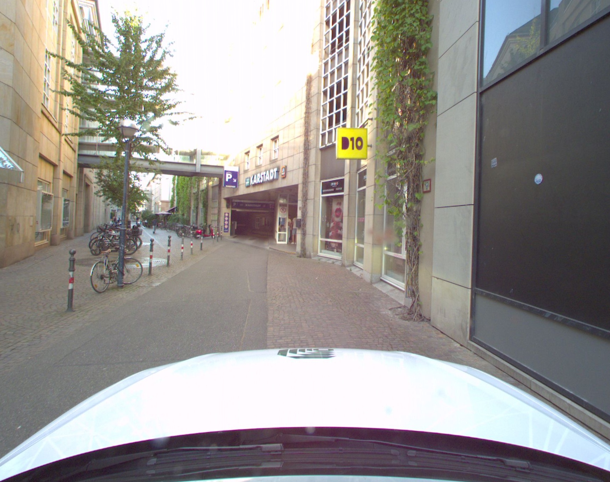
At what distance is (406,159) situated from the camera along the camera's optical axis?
18.9 feet

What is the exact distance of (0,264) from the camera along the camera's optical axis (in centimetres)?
944

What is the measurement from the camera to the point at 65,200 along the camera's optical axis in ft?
62.5

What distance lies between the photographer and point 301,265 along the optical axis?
477 inches

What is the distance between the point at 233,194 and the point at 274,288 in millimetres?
18554

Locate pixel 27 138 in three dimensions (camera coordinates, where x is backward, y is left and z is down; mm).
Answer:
(-11041, 9207, -3330)

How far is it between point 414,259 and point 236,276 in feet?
17.9

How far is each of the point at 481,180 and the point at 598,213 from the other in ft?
4.98

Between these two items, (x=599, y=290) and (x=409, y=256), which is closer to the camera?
(x=599, y=290)

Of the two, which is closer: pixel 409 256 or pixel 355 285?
pixel 409 256

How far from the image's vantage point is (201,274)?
10221 mm

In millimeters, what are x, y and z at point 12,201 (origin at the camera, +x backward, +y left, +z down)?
(-9981, 8657, -1145)

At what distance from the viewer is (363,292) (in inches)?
305

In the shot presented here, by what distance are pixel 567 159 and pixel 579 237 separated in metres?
0.65

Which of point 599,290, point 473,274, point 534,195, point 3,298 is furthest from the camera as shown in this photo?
point 3,298

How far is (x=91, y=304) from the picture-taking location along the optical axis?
255 inches

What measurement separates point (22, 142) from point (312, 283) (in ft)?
33.4

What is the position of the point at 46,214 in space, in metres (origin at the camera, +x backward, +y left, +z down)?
(-15.32, 11.72, -1.19)

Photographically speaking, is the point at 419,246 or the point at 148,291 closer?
the point at 419,246

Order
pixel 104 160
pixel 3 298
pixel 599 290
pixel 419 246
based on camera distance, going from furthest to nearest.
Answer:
pixel 104 160, pixel 3 298, pixel 419 246, pixel 599 290

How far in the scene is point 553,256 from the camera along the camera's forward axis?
3014mm

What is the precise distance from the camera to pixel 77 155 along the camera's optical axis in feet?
72.0

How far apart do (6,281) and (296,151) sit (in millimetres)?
11463
